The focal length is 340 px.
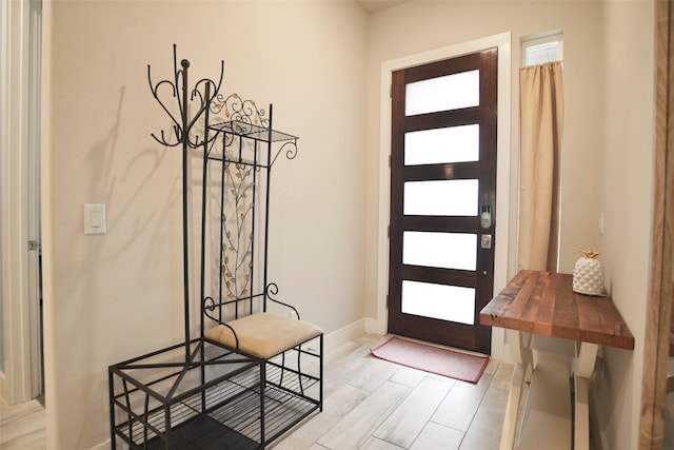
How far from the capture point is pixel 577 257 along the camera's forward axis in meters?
2.49

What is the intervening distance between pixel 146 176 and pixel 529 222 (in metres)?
2.63

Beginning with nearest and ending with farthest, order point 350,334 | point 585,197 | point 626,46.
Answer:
point 626,46, point 585,197, point 350,334

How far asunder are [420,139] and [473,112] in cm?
50

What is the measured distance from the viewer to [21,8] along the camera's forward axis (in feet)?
6.48

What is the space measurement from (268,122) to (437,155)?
1577 mm

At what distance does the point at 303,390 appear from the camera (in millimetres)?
2258

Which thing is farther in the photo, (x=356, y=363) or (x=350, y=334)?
(x=350, y=334)

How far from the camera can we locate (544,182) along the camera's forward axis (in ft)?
8.44

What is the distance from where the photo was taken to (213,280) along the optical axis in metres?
1.99

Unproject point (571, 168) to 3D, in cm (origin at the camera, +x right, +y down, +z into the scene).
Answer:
(172, -42, 249)

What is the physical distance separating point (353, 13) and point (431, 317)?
2.95 meters

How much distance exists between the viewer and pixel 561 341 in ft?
8.63

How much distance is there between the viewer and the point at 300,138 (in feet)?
8.61

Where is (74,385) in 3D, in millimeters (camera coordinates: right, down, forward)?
(-1123, 684, 1446)

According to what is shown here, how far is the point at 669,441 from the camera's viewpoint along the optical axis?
0.91 metres

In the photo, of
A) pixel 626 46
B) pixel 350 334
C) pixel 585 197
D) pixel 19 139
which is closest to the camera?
pixel 626 46

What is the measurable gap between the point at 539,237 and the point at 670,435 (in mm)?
1851

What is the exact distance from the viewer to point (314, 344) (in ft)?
8.95

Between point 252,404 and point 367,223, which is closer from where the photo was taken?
point 252,404

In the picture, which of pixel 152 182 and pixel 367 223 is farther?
pixel 367 223

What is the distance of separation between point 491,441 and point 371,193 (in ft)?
7.44

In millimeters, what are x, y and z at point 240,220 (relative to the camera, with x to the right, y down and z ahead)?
(-616, -27, 2164)
